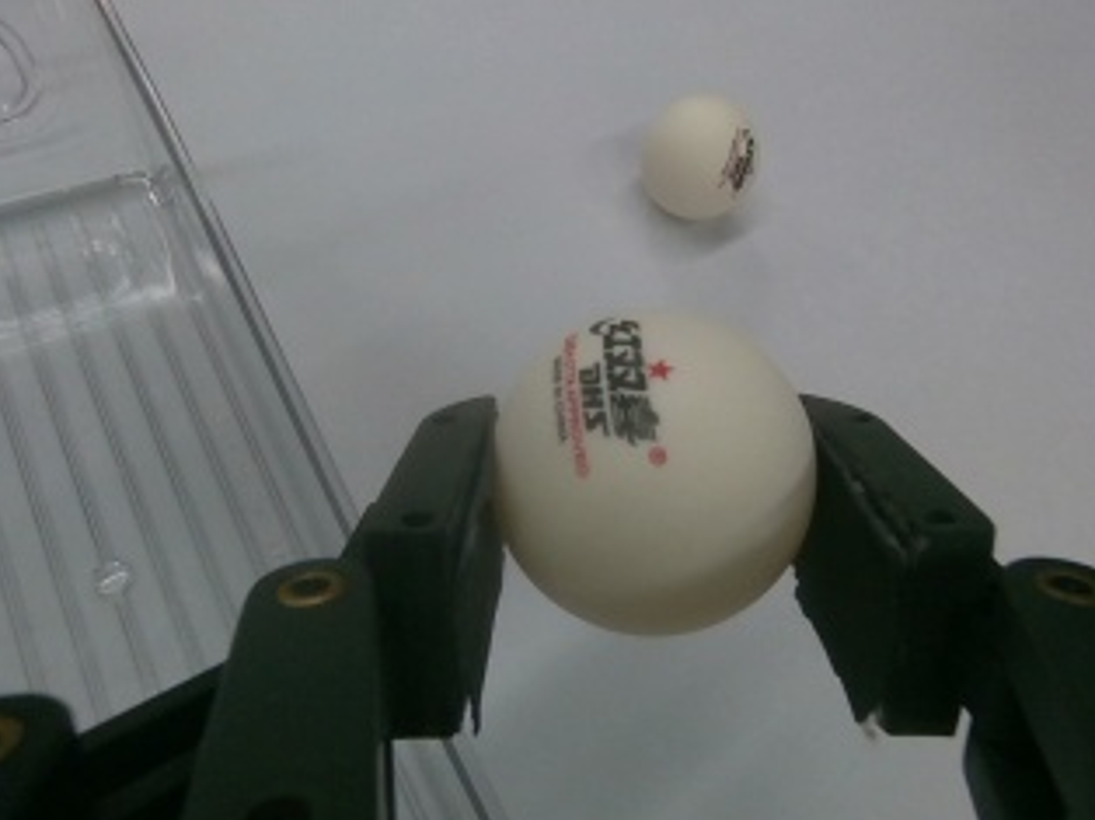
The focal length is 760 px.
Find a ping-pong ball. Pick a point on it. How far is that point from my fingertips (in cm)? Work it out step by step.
Where the fingertips would meet: pixel (636, 462), depth: about 11.4 cm
Ping-pong ball: pixel (657, 469), depth: about 6.8 cm
Ahead = object depth - fingertip depth = 6.8 - 11.4 = -4.6 cm
Right of the fingertips: about -0.2 cm
Down from the fingertips: about -0.2 cm
Distance = sqrt(ahead^2 + right^2 + down^2) = sqrt((-4.6)^2 + (-0.2)^2 + (-0.2)^2) = 4.6 cm
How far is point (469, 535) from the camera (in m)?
0.08
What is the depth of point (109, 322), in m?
0.21
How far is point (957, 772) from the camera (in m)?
0.19
